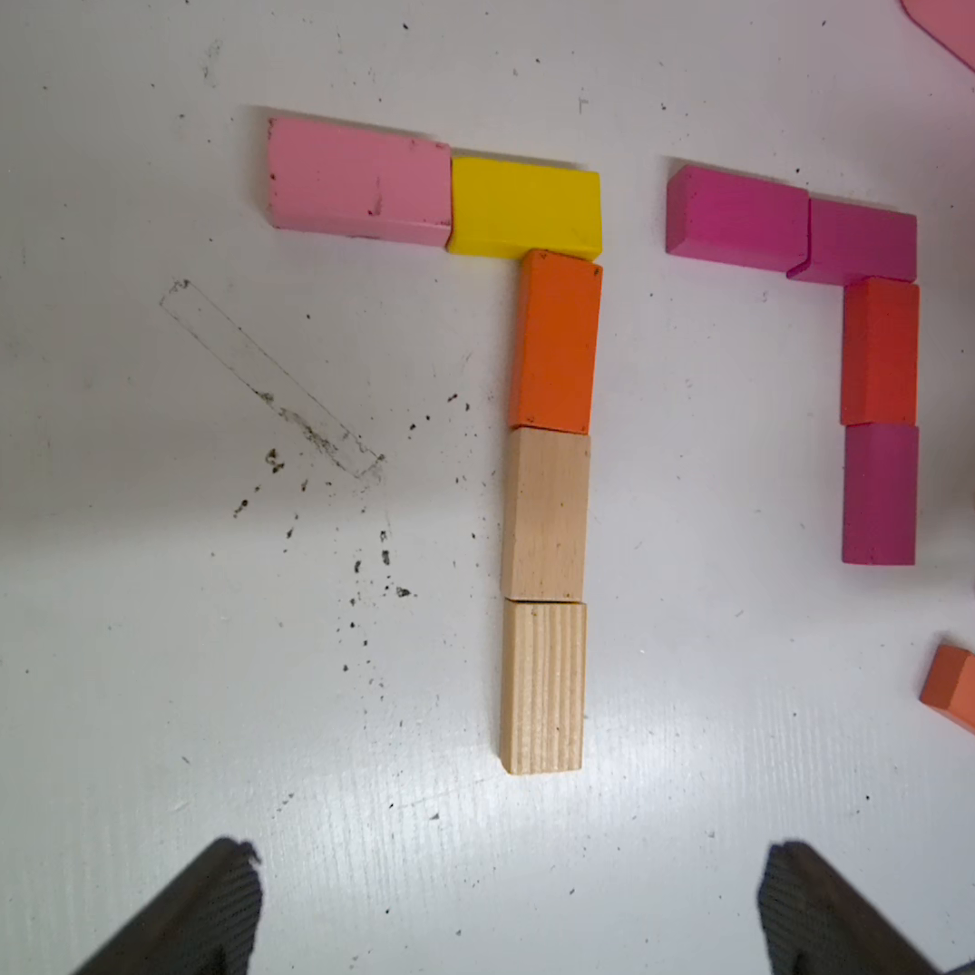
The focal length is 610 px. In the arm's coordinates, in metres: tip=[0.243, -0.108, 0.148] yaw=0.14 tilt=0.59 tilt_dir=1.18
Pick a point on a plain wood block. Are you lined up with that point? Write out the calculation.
Plain wood block: pixel (545, 513)
Spot straight below the gripper: (396, 683)
Offset right in the image ≈ 0.053 m
Offset up in the image ≈ 0.058 m
Image right, in the arm's axes = (cos(yaw), sin(yaw)) = (cos(0.14), sin(0.14)) = (0.990, 0.140)
Image up, in the arm's axes = (-sin(yaw), cos(yaw)) = (-0.140, 0.990)
Move = offset right · image right + offset up · image up = 0.053 · (0.990, 0.140) + 0.058 · (-0.140, 0.990) = (0.044, 0.065) m
New position = tip + move = (0.243, -0.108) + (0.044, 0.065) = (0.287, -0.043) m
Length of the move = √(0.044² + 0.065²) = 0.078 m
Lined up (within 0.02 m)? 0.078 ≥ 0.02, so no
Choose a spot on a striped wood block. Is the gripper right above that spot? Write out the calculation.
Striped wood block: pixel (542, 686)
Spot straight below the gripper: (396, 683)
Offset right in the image ≈ 0.052 m
Offset up in the image ≈ -0.001 m
Image right, in the arm's axes = (cos(yaw), sin(yaw)) = (cos(0.14), sin(0.14)) = (0.990, 0.140)
Image up, in the arm's axes = (-sin(yaw), cos(yaw)) = (-0.140, 0.990)
Move = offset right · image right + offset up · image up = 0.052 · (0.990, 0.140) + (-0.001) · (-0.140, 0.990) = (0.052, 0.006) m
New position = tip + move = (0.243, -0.108) + (0.052, 0.006) = (0.295, -0.102) m
Length of the move = √(0.052² + 0.006²) = 0.052 m
Lined up (within 0.02 m)? 0.052 ≥ 0.02, so no
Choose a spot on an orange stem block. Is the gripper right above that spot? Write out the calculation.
Orange stem block: pixel (554, 341)
Spot straight below the gripper: (396, 683)
Offset right in the image ≈ 0.055 m
Offset up in the image ≈ 0.117 m
Image right, in the arm's axes = (cos(yaw), sin(yaw)) = (cos(0.14), sin(0.14)) = (0.990, 0.140)
Image up, in the arm's axes = (-sin(yaw), cos(yaw)) = (-0.140, 0.990)
Move = offset right · image right + offset up · image up = 0.055 · (0.990, 0.140) + 0.117 · (-0.140, 0.990) = (0.038, 0.124) m
New position = tip + move = (0.243, -0.108) + (0.038, 0.124) = (0.281, 0.016) m
Length of the move = √(0.038² + 0.124²) = 0.130 m
Lined up (within 0.02 m)? 0.130 ≥ 0.02, so no
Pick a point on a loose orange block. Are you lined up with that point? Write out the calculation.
Loose orange block: pixel (973, 695)
Spot straight below the gripper: (396, 683)
Offset right in the image ≈ 0.271 m
Offset up in the image ≈ -0.020 m
Image right, in the arm's axes = (cos(yaw), sin(yaw)) = (cos(0.14), sin(0.14)) = (0.990, 0.140)
Image up, in the arm's axes = (-sin(yaw), cos(yaw)) = (-0.140, 0.990)
Move = offset right · image right + offset up · image up = 0.271 · (0.990, 0.140) + (-0.020) · (-0.140, 0.990) = (0.271, 0.018) m
New position = tip + move = (0.243, -0.108) + (0.271, 0.018) = (0.514, -0.090) m
Length of the move = √(0.271² + 0.018²) = 0.272 m
Lined up (within 0.02 m)? 0.272 ≥ 0.02, so no
